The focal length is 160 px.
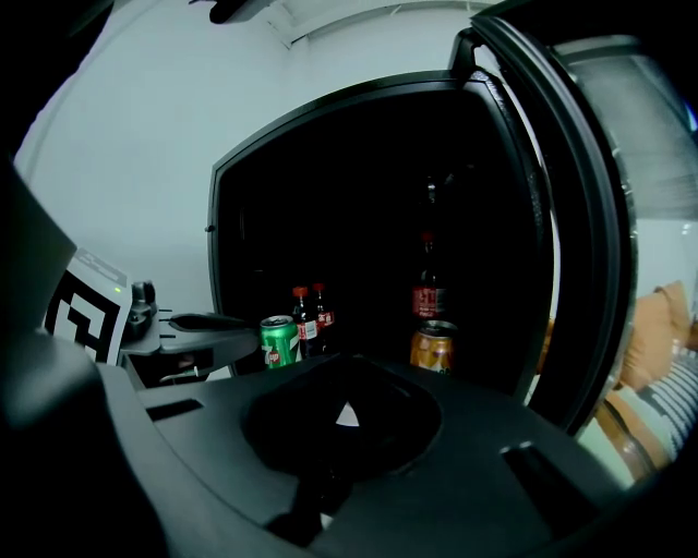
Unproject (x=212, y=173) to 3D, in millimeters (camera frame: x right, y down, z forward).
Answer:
(-214, -160, 188)

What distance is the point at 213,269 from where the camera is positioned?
19.5cm

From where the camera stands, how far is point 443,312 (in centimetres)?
21.1

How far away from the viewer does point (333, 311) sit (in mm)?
355

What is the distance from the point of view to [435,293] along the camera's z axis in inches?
8.37

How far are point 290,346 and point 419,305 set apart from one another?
0.200m

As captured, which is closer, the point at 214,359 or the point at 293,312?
the point at 214,359

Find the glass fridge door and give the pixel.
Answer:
(589,217)

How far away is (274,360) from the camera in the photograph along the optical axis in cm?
21.9

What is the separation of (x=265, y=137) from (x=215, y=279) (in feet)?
0.641

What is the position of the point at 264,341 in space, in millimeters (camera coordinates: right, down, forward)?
(-127, 97, 221)

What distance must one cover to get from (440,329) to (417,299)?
0.199 feet

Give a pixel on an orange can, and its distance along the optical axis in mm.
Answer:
[434,347], 160 mm

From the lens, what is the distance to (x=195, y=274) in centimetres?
40.7

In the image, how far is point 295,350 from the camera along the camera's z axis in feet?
0.777

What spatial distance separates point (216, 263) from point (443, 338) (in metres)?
0.300

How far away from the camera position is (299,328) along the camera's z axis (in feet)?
0.907

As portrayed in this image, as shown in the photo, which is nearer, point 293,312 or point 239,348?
point 239,348
